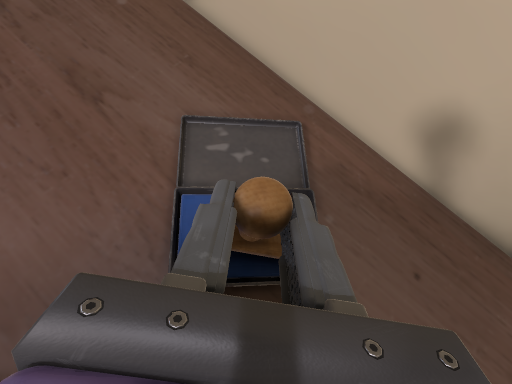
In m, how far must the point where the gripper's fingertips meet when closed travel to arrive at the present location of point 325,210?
0.10

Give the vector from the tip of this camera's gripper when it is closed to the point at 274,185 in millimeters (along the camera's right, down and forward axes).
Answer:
(7, -12, -21)

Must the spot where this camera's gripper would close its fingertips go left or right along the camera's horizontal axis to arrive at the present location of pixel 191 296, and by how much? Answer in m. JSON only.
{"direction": "left", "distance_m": 0.017}

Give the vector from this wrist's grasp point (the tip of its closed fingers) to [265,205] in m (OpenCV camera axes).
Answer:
(0.002, -0.003, -0.029)

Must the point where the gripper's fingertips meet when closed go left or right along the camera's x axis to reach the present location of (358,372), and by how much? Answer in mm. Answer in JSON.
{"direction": "right", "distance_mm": 19}

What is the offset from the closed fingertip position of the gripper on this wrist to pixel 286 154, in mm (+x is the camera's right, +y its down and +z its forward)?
(26, -43, 90)

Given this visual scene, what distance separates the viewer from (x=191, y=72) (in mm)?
268

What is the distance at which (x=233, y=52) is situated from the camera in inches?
11.27

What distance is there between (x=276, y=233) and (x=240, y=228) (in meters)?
0.02

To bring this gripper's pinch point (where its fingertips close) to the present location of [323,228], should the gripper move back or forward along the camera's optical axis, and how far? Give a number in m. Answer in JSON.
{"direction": "back", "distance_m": 0.034}

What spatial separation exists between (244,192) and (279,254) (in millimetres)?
66

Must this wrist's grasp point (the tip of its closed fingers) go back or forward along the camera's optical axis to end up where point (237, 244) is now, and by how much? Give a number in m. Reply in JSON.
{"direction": "forward", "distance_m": 0.022}

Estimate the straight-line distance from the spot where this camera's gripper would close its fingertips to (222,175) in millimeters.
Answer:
82

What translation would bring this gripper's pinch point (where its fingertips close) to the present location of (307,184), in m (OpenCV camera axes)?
(0.042, -0.016, 0.076)

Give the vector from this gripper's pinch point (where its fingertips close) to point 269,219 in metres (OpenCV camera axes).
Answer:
(0.004, 0.004, -0.028)

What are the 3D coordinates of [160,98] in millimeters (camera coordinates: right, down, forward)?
(-89, -87, 251)

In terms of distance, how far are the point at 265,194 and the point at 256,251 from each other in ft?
0.21

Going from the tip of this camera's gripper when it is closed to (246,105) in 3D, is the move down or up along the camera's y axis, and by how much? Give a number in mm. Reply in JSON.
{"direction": "up", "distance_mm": 93}

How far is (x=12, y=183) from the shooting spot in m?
0.20

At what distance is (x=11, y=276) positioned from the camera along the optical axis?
180mm
